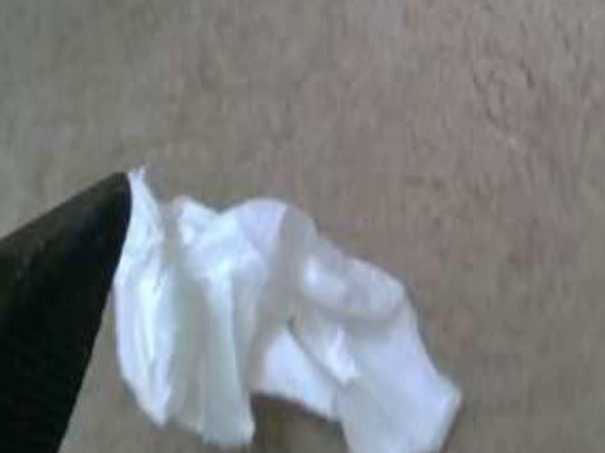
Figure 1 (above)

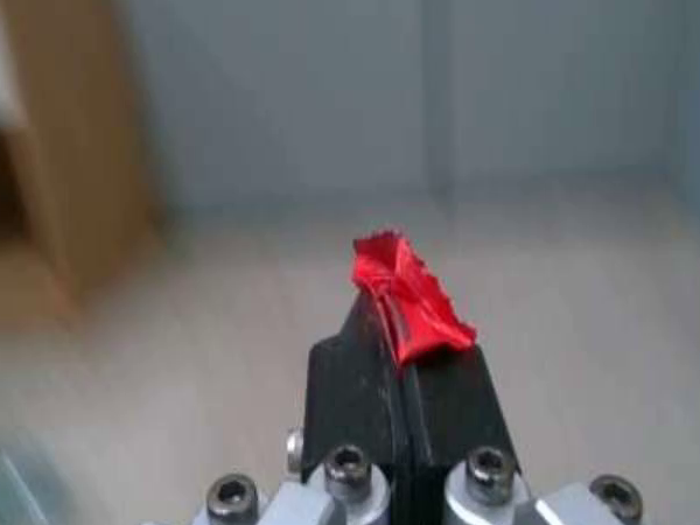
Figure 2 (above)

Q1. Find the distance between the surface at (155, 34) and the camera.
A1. 99.3 cm.

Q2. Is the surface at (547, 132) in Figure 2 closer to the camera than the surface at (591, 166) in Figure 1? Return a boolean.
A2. False

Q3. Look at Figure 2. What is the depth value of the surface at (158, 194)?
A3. 103.2 cm.

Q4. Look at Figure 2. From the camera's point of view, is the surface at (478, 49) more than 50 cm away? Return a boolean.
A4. True

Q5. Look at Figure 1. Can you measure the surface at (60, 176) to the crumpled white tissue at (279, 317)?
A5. 6.5 cm.

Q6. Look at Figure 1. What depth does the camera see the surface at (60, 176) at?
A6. 18.0 cm.

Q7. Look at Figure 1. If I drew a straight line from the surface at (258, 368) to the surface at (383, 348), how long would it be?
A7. 2.8 cm.

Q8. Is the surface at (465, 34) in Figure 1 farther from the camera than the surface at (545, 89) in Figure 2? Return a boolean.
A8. False

